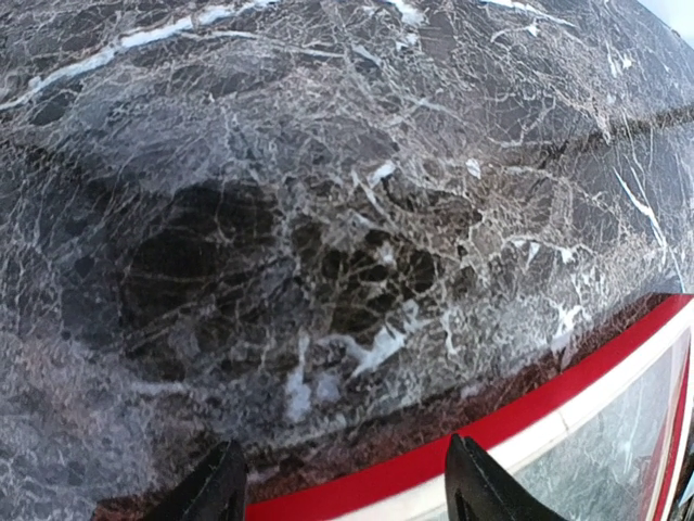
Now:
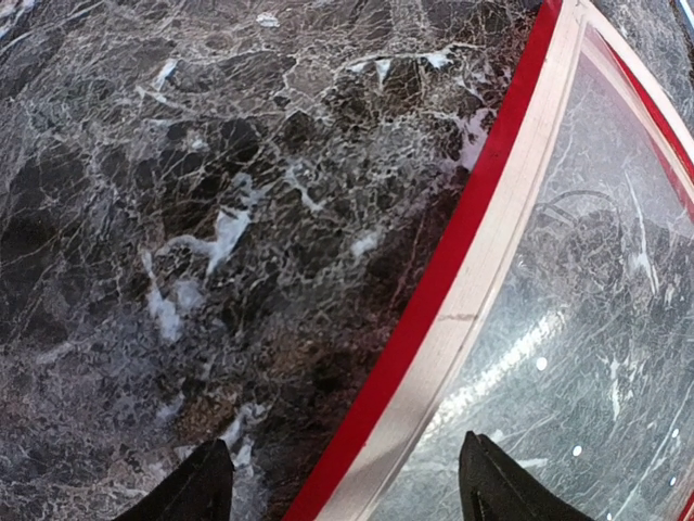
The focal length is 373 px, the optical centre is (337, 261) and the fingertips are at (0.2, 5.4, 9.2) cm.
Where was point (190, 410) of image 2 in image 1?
[277, 482]
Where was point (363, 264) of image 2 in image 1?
[463, 405]
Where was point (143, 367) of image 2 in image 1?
[253, 435]
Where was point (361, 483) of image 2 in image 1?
out of view
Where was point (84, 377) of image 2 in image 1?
[182, 421]
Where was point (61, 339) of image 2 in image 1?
[174, 378]
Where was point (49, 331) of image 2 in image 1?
[162, 365]
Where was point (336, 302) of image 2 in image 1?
[433, 429]
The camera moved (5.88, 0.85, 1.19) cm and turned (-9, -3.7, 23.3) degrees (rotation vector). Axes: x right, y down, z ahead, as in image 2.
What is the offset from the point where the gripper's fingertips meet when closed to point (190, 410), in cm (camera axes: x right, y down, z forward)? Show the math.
Same point in image 1: (277, 482)
Lens distortion: too large to triangulate
Depth ≈ 10.1 cm
Right of the camera ≈ -4.5 cm
Down from the camera ≈ 4.5 cm
From the fingertips = (right, down, depth) − fingertips = (-4.5, 4.5, 10.1) − (0.2, 5.4, 9.2) = (-4.7, -0.9, 0.9) cm
Between the fingers? maybe
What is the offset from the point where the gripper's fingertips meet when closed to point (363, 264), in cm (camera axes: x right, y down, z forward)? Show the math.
Same point in image 1: (463, 405)
Lens distortion: too large to triangulate
Depth ≈ 11.3 cm
Right of the camera = (x − centre x) × depth ÷ focal length = (363 − 337) × 11.3 ÷ 373 = 0.8 cm
Down from the camera = (y − centre y) × depth ÷ focal length = (264 − 261) × 11.3 ÷ 373 = 0.1 cm
From the fingertips = (right, down, depth) − fingertips = (0.8, 0.1, 11.3) − (0.2, 5.4, 9.2) = (0.6, -5.3, 2.1) cm
Between the fingers? no
